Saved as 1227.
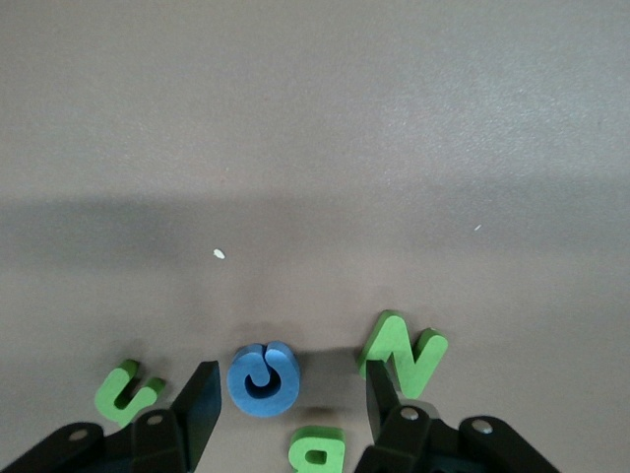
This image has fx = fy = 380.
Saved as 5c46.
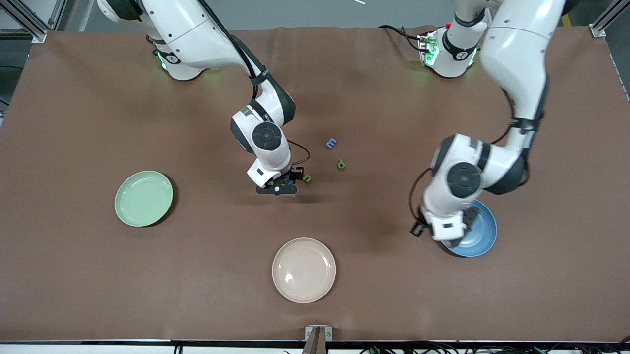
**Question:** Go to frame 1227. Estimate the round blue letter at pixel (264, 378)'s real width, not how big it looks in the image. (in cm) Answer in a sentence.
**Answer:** The width across the round blue letter at pixel (264, 378) works out to 3 cm.

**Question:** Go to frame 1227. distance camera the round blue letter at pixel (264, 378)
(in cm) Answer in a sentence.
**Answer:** The scene depth at the round blue letter at pixel (264, 378) is 16 cm.

